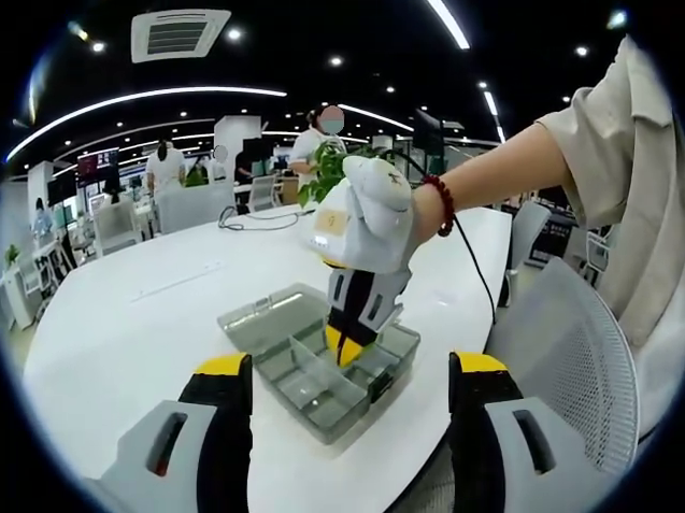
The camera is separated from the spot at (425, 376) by 23.6 cm.
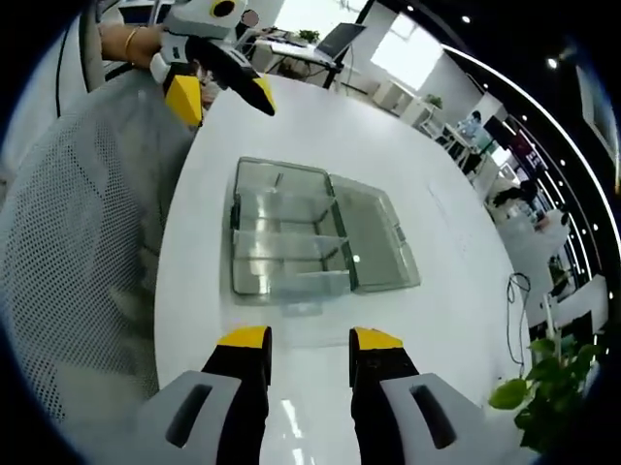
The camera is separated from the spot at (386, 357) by 7.3 cm.
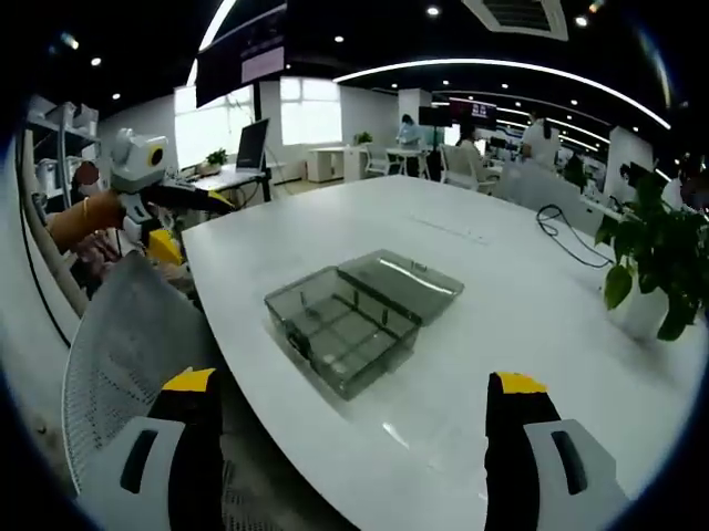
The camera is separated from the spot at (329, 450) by 16.4 cm.
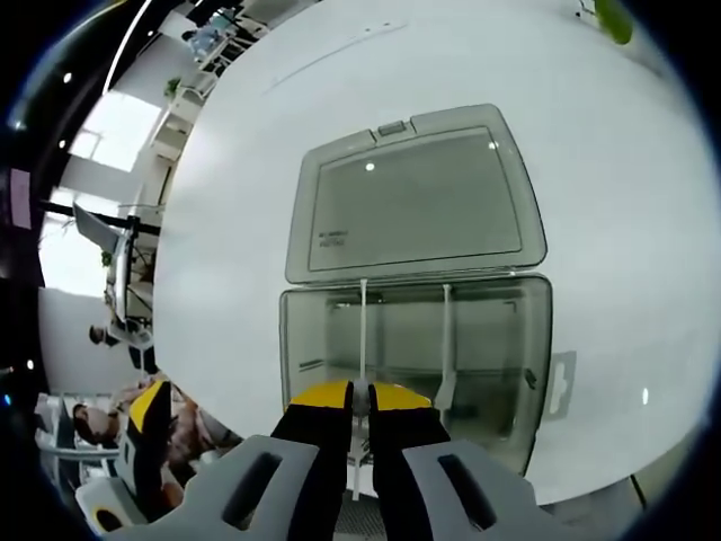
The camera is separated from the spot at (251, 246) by 25.2 cm.
